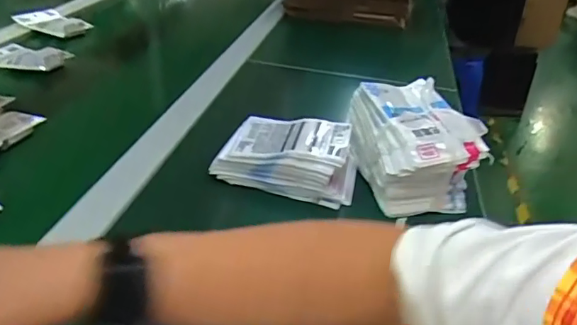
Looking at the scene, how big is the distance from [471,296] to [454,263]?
23mm

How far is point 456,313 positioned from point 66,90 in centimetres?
89.9

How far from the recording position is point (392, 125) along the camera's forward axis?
0.580m

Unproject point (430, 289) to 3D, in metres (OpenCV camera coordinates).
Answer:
(0.082, 0.073, 0.297)

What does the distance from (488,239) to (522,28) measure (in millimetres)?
2466

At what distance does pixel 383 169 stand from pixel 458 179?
0.101 m

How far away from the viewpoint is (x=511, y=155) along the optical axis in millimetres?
2368

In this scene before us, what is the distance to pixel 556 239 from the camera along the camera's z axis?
0.273 m

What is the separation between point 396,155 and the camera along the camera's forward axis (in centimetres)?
56.8

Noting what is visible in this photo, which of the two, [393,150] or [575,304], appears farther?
[393,150]

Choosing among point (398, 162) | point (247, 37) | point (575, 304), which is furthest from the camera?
point (247, 37)

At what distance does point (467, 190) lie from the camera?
618mm

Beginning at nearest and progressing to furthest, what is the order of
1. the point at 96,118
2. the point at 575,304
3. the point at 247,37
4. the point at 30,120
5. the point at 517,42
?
the point at 575,304 → the point at 30,120 → the point at 96,118 → the point at 247,37 → the point at 517,42

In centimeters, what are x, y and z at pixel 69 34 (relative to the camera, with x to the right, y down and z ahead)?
(-43.6, -25.5, 102.4)

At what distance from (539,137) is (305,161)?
96.68 inches

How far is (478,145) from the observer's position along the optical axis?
23.28 inches

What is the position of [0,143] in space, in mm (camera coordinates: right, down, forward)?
(-359, -23, 644)

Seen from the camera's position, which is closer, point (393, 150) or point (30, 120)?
point (393, 150)

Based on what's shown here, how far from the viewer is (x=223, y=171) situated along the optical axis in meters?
0.619

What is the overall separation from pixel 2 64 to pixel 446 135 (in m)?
0.734

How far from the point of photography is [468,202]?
2.047 ft

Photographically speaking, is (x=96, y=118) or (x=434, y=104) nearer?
(x=434, y=104)

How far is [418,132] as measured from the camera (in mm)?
582
